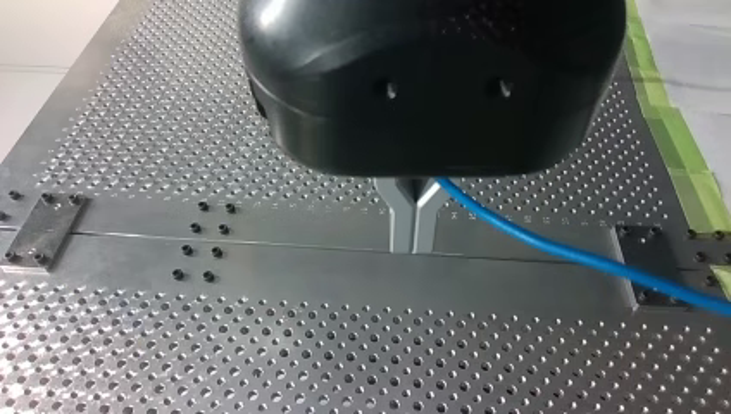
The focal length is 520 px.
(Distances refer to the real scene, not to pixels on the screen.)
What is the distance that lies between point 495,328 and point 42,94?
1830 millimetres

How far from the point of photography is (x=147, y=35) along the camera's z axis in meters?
0.798

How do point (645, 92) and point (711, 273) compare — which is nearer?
point (711, 273)

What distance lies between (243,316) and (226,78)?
38.5 centimetres

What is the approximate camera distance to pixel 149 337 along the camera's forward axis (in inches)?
18.94

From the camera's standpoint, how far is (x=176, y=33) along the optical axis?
0.801 meters

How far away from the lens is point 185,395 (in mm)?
447

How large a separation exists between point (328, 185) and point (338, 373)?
9.04 inches

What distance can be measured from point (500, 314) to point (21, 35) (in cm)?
188.9

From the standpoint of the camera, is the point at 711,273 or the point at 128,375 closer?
the point at 128,375

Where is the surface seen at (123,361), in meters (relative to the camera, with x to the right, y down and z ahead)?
(-0.220, 0.122, 0.467)

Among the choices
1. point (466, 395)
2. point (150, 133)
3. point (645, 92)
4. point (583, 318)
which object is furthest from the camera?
point (645, 92)

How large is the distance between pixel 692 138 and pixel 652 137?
5.1 cm

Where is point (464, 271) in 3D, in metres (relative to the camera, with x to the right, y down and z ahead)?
(0.095, 0.049, 0.533)

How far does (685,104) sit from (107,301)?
751mm

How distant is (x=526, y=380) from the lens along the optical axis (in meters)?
0.461

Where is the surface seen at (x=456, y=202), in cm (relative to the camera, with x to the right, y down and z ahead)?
(9.6, -2.3, 59.4)

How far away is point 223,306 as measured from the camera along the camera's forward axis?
503 millimetres

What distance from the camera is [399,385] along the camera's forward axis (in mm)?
455

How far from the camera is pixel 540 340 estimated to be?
1.593ft

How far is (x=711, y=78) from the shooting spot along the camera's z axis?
761mm

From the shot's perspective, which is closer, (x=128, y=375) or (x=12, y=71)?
(x=128, y=375)

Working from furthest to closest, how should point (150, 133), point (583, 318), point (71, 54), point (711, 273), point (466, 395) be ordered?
point (71, 54) → point (150, 133) → point (711, 273) → point (583, 318) → point (466, 395)
